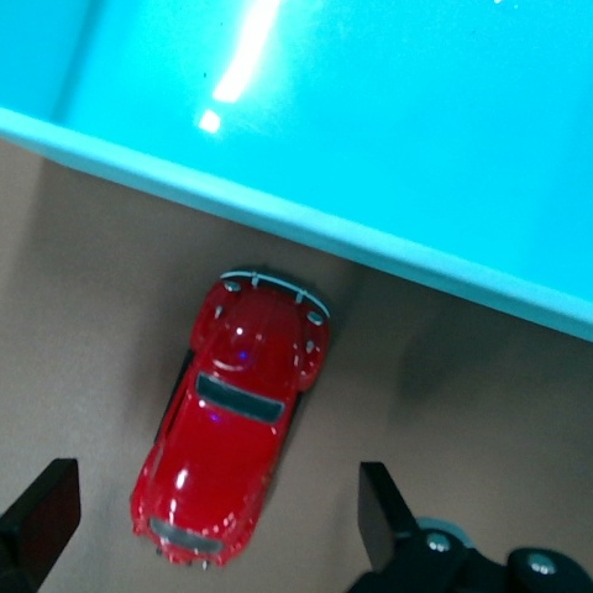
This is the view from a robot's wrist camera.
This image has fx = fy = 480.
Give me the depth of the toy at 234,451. 0.158 m
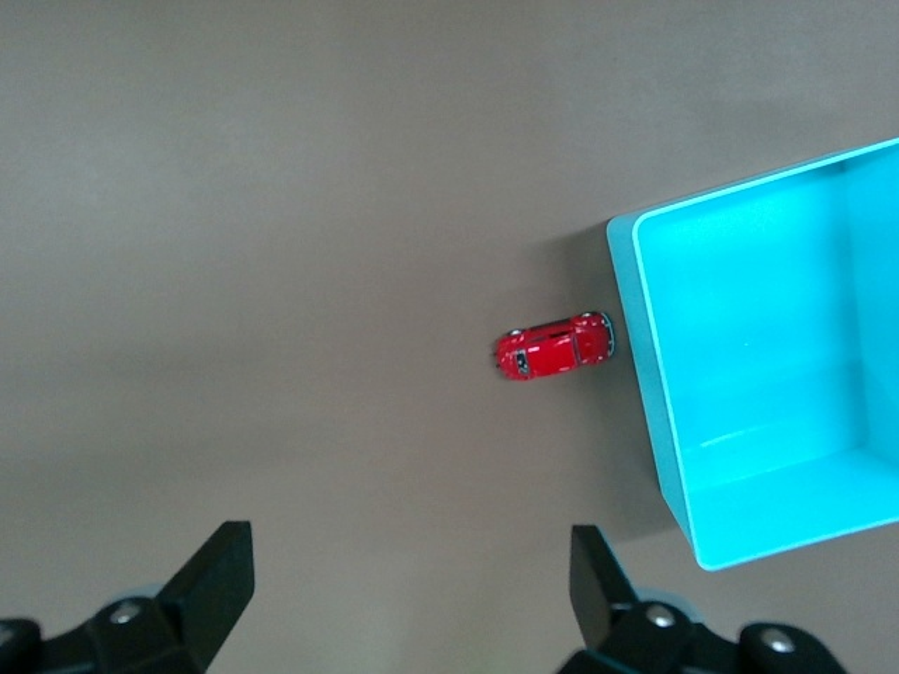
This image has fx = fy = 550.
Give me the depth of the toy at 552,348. 0.493 m
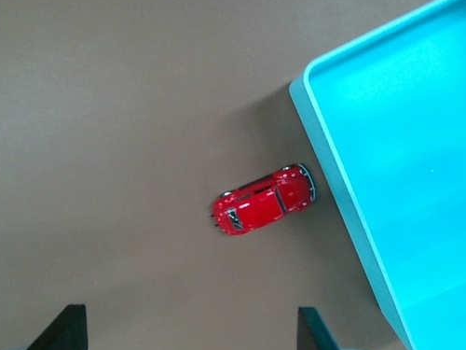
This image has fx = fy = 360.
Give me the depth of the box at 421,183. 0.400 m
